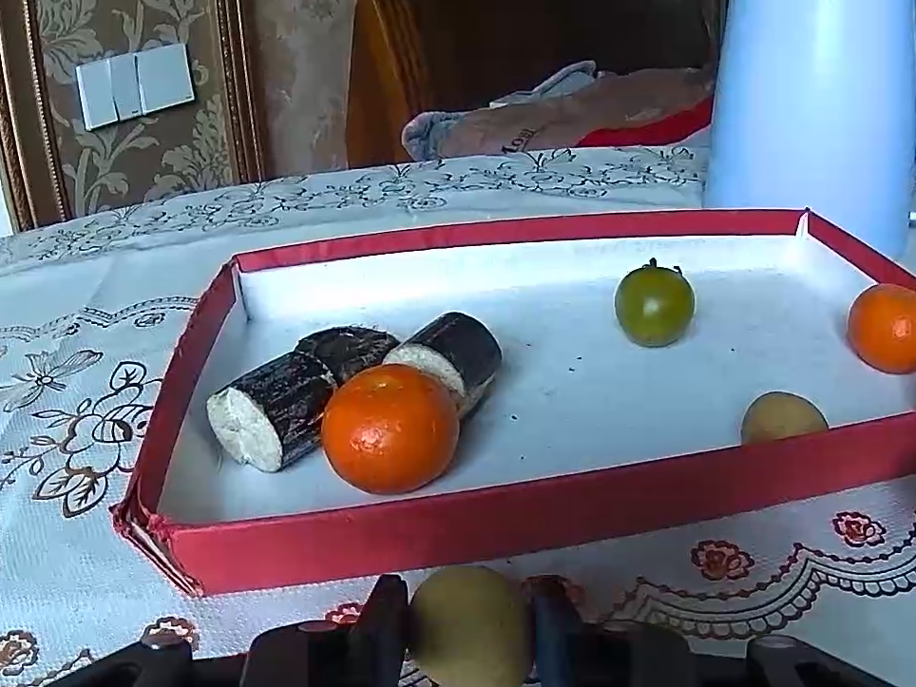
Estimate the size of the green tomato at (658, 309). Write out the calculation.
Physical size ≈ 3.4 cm
Edge pixels: (632, 270), (677, 338)
Size in the image = sqrt((677 - 632)^2 + (338 - 270)^2) = 82 px
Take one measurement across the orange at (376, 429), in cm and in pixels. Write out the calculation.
Physical size ≈ 4.2 cm
Edge pixels: (321, 429), (458, 429)
Size in the image = 458 - 321 = 137 px
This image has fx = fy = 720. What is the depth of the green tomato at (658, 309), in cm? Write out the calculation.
Depth = focal length * physical size / size in the image = 720 * 3.4 / 82 = 29.9 cm
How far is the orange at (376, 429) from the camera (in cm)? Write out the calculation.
Depth = focal length * physical size / size in the image = 720 * 4.2 / 137 = 22.1 cm
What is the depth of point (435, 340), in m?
0.243
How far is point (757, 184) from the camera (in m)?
0.407
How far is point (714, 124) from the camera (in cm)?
43.1
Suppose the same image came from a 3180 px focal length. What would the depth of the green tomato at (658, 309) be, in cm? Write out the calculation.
Depth = focal length * physical size / size in the image = 3180 * 3.4 / 82 = 131.9 cm
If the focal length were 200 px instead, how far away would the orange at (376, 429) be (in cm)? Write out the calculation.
Depth = focal length * physical size / size in the image = 200 * 4.2 / 137 = 6.1 cm
